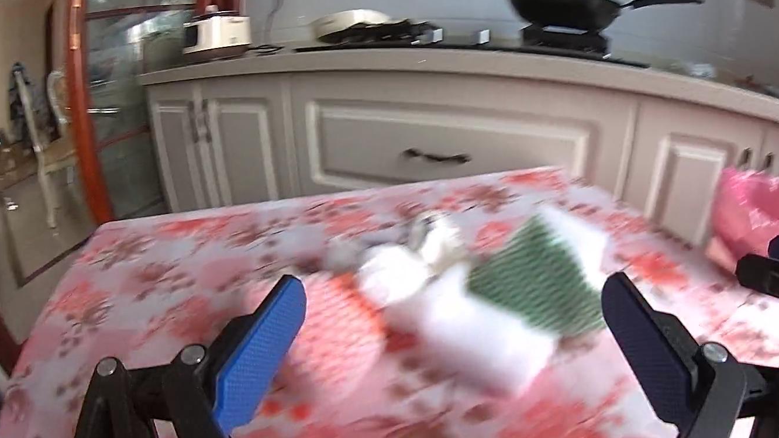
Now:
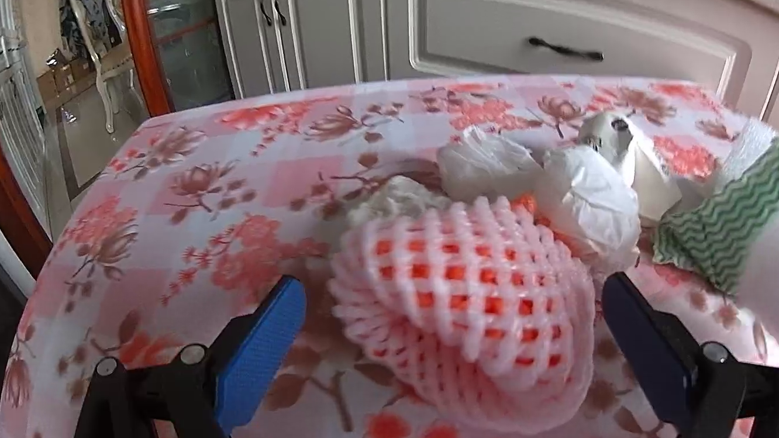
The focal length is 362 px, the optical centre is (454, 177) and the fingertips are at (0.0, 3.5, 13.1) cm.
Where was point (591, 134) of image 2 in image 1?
[409, 232]
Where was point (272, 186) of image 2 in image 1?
[205, 276]
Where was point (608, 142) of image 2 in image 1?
[413, 237]
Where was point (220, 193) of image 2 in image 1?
[169, 281]
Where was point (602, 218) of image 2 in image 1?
[378, 288]
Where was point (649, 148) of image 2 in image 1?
[448, 236]
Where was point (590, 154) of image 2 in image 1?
[387, 249]
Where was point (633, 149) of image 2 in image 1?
[433, 239]
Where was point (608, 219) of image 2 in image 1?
[382, 288]
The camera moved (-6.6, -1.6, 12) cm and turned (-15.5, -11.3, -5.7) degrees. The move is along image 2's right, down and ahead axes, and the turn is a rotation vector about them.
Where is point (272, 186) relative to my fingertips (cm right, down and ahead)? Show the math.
In image 1: (205, 276)
Lens distortion: too large to triangulate
Depth ≈ 24.0 cm
Right of the camera ≈ -13.2 cm
Down from the camera ≈ 0.6 cm
Offset = (right, down, depth) - fingertips = (-13.2, 0.6, 24.0) - (0.0, 3.5, 13.1) = (-13.2, -2.9, 10.9) cm
If I closed now, would that point be between the fingertips? no
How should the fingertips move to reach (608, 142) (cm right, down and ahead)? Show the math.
In image 1: (413, 237)
Lens distortion: too large to triangulate
Depth ≈ 21.3 cm
Right of the camera ≈ 9.8 cm
Down from the camera ≈ -2.2 cm
Offset = (right, down, depth) - fingertips = (9.8, -2.2, 21.3) - (0.0, 3.5, 13.1) = (9.8, -5.7, 8.2) cm
If I closed now, would that point be between the fingertips? no
